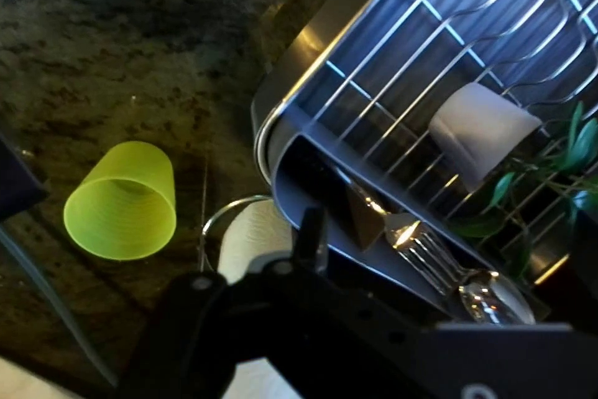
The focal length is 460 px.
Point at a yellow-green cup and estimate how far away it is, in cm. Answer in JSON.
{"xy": [119, 211], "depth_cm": 39.0}
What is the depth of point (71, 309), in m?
0.475
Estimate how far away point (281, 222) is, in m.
0.428
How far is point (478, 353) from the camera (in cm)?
8.6
